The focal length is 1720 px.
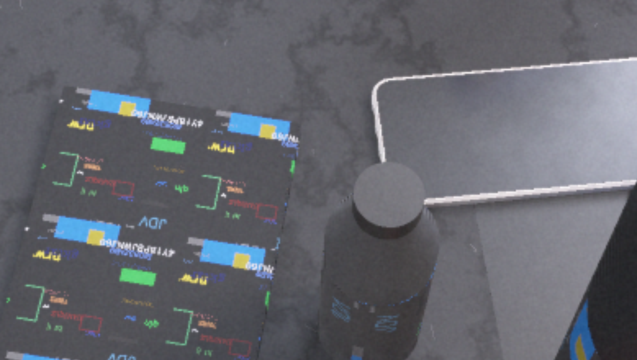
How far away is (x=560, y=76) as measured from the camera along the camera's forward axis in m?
0.908

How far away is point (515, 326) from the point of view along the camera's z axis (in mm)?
856

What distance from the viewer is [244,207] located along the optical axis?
86.7 centimetres

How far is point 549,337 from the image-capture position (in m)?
0.854

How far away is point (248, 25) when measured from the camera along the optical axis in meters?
0.926

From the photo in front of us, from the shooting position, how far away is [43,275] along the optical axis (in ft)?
2.784

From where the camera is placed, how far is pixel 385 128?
0.892 metres
